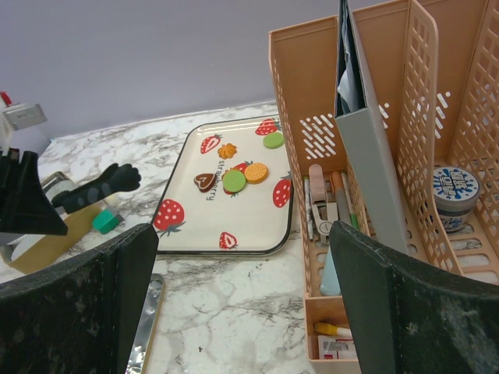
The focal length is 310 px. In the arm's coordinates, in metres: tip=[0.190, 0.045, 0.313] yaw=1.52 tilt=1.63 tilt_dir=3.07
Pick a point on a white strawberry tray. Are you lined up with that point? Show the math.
White strawberry tray: pixel (248, 221)
Going straight down, the gripper lands at: (304, 354)
Error right in the image ≈ -0.079 m
Error up in the image ≈ 0.238 m
Image right, in the arm's axes = (cos(yaw), sin(yaw)) = (cos(1.52), sin(1.52)) = (0.051, 0.999)
Image up, in the arm's axes = (-sin(yaw), cos(yaw)) = (-0.999, 0.051)
Move = error right × image right + error up × image up = -0.079 × (0.051, 0.999) + 0.238 × (-0.999, 0.051) = (-0.242, -0.067) m
New position = tip + move = (0.190, 0.045) + (-0.242, -0.067) = (-0.052, -0.022) m
Length of the move = √((-0.242)² + (-0.067)²) = 0.251 m
Lined up (within 0.02 m)? 0.251 ≥ 0.02, so no
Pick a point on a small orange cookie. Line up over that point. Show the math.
Small orange cookie: pixel (257, 171)
Going straight down, the gripper lands at: (304, 354)
Error right in the image ≈ -0.057 m
Error up in the image ≈ 0.346 m
Image right, in the arm's axes = (cos(yaw), sin(yaw)) = (cos(1.52), sin(1.52)) = (0.051, 0.999)
Image up, in the arm's axes = (-sin(yaw), cos(yaw)) = (-0.999, 0.051)
Move = error right × image right + error up × image up = -0.057 × (0.051, 0.999) + 0.346 × (-0.999, 0.051) = (-0.349, -0.039) m
New position = tip + move = (0.190, 0.045) + (-0.349, -0.039) = (-0.159, 0.006) m
Length of the move = √((-0.349)² + (-0.039)²) = 0.351 m
Lined up to begin with (within 0.02 m)? 0.351 ≥ 0.02, so no
